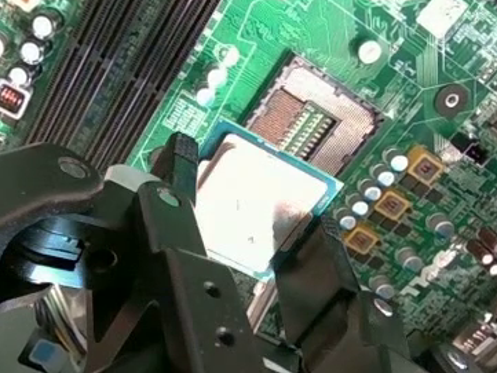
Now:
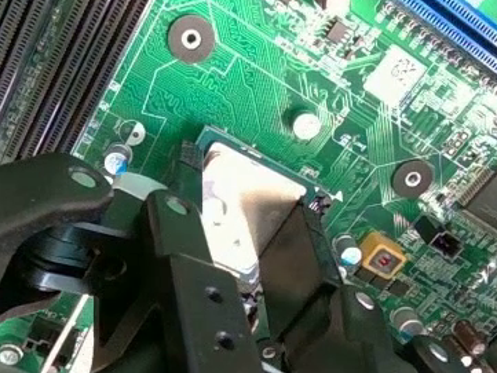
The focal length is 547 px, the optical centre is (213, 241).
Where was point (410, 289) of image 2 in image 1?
[444, 198]
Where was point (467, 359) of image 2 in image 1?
[489, 257]
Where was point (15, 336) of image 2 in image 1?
hidden
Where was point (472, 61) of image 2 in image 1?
out of view
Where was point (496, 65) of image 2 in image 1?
out of view
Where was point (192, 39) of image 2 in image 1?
out of view
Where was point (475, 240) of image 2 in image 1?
out of view
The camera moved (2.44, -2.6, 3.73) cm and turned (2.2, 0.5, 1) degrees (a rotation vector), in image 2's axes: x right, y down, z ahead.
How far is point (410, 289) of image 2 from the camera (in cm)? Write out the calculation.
In image 1: (444, 198)
Lens distortion: small
Corrected for the turn = (444, 198) rotated by (-2.2, -0.5, -1) degrees = (437, 215)
Shift in y = 215 - 289 = -74 px
Pixels from centre = 215 - 241 = -26 px
Depth = (focal length · move down - pixels from centre · move ahead) / shift = (547 · (-2.6) - (-26) · 3.73) / (-74) = (-1422.2 - (-96.98)) / (-74) = -1325.22 / (-74) = 17.9 cm
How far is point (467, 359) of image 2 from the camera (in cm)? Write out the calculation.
In image 1: (489, 257)
Lens distortion: small
Corrected for the turn = (489, 257) rotated by (-2.2, -0.5, -1) degrees = (484, 273)
Shift in y = 273 - 359 = -86 px
Pixels from centre = 273 - 241 = 32 px
Depth = (focal length · move down - pixels from centre · move ahead) / shift = (547 · (-2.6) - 32 · 3.73) / (-86) = (-1422.2 - 119.36) / (-86) = -1541.56 / (-86) = 17.9 cm
